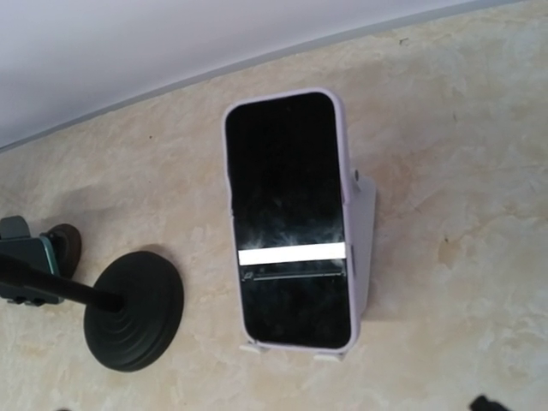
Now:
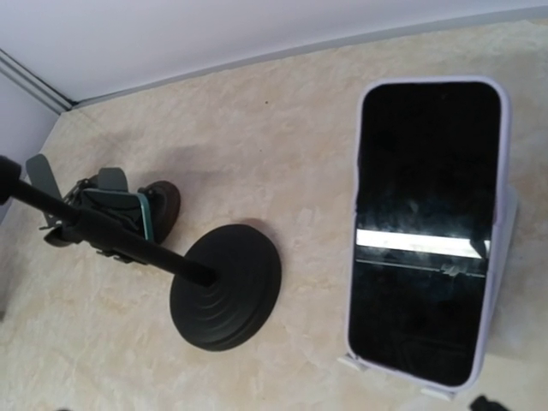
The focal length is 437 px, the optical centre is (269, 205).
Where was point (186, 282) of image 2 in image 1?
[97, 312]
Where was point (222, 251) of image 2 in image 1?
[126, 277]
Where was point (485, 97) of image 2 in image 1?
[321, 104]
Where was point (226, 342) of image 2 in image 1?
[143, 360]
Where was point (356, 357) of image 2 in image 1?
[255, 341]
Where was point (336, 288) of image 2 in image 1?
[233, 291]
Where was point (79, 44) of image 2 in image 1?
out of view
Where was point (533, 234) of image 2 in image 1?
[394, 214]
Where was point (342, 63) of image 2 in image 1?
[215, 93]
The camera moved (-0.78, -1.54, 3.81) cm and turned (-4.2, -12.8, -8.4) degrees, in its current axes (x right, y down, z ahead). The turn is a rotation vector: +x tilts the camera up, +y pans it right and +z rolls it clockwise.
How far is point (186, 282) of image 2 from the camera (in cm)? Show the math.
Same point in image 1: (97, 312)
Lens distortion: too large to triangulate
Estimated depth ≈ 37.8 cm
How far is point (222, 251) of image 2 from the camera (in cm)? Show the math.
Same point in image 1: (126, 277)
Lens distortion: too large to triangulate
Estimated depth ≈ 37.2 cm
